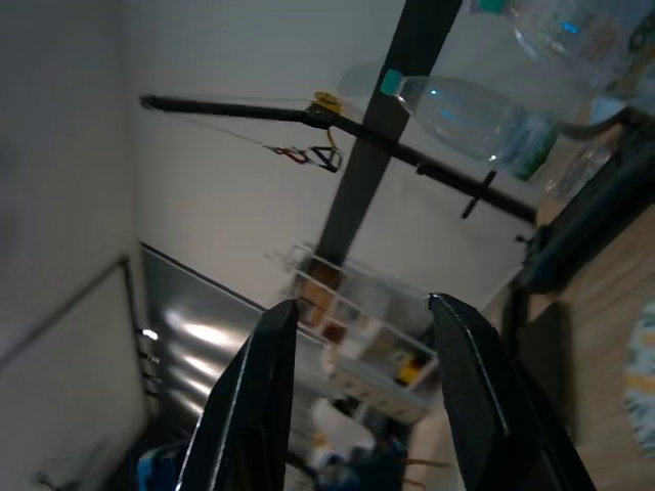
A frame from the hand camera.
Measured from the camera, the farther of the spot at column 598, row 56 and the spot at column 246, row 371 is the spot at column 598, row 56.
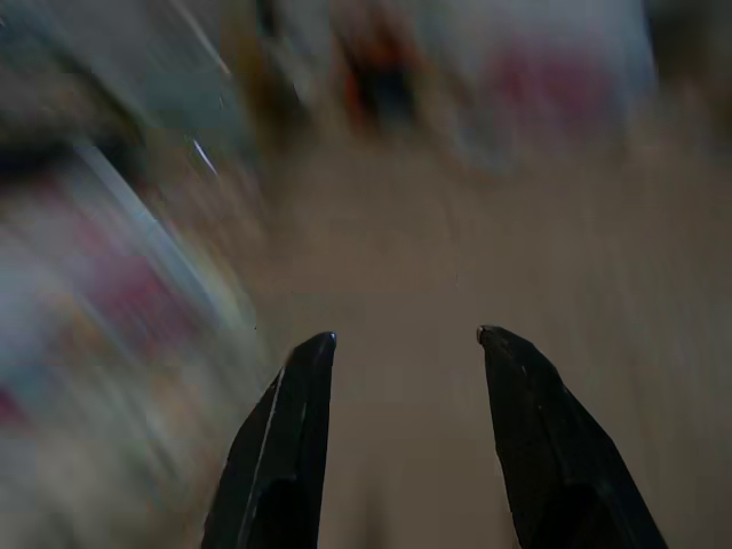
Measured from the camera, the farther of the spot at column 300, row 349 and the spot at column 685, row 315 is the spot at column 685, row 315.
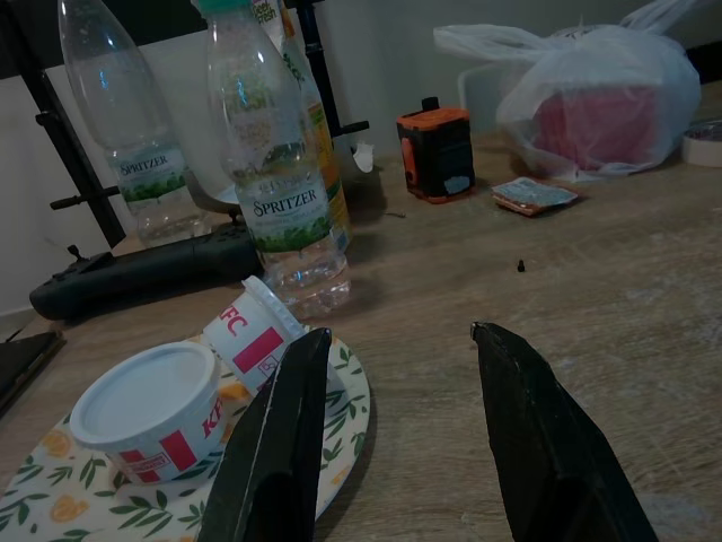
Measured from the camera, the farther of the spot at column 288, row 130 and the spot at column 591, row 202 is the spot at column 591, row 202.
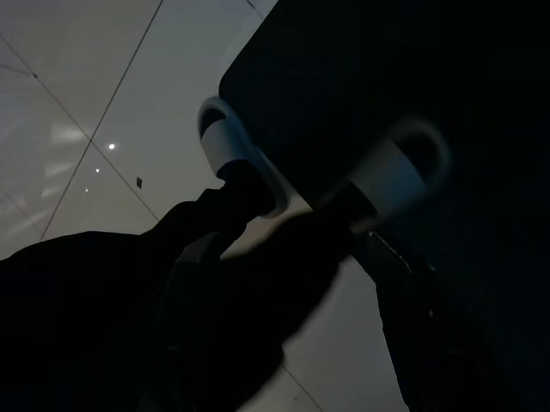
Measured from the camera, the farther of the spot at column 382, row 251 and the spot at column 138, row 397 is the spot at column 382, row 251.
